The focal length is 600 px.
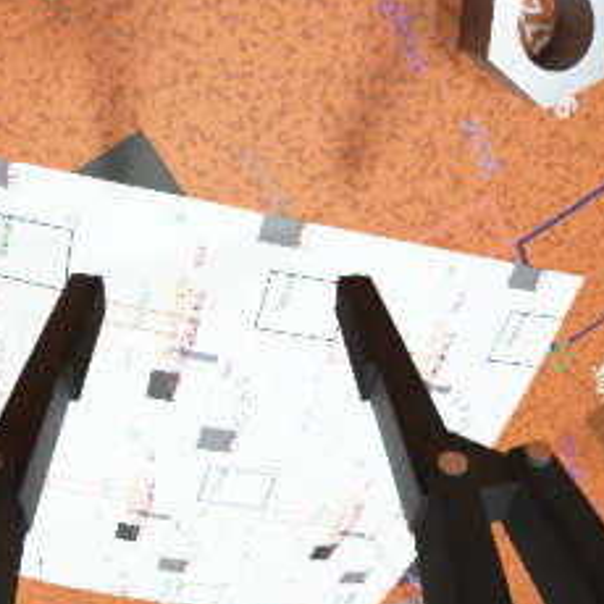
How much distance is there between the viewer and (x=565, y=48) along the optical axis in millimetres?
144

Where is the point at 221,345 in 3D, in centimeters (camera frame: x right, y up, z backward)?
(-2.5, -1.4, -18.9)

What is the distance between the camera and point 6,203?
154 millimetres

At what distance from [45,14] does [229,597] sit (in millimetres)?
264

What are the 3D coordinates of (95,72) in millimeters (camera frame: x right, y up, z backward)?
(-53, 59, -139)

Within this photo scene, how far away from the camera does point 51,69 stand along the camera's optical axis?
0.136m

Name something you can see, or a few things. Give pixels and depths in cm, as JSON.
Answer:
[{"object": "nut", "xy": [573, 19], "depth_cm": 14.0}]

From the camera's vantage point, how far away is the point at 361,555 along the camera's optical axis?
0.864 feet

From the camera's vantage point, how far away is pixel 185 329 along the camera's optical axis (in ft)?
0.602

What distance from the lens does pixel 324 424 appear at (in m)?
0.213

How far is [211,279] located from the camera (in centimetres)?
17.6

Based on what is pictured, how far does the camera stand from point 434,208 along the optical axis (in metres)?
0.175
